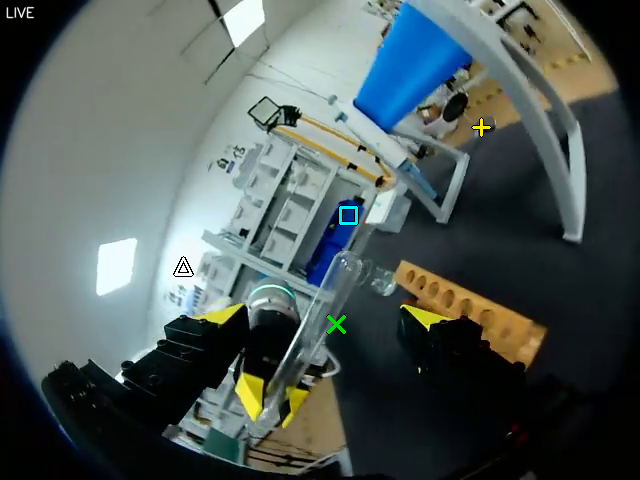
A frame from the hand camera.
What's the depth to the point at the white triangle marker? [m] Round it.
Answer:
2.3m
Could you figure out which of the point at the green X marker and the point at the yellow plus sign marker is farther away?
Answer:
the point at the yellow plus sign marker
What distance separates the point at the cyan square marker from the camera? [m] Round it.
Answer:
1.9m
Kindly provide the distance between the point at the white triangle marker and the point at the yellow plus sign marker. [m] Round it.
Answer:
3.6m
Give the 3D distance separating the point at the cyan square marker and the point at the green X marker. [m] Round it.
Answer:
1.3m
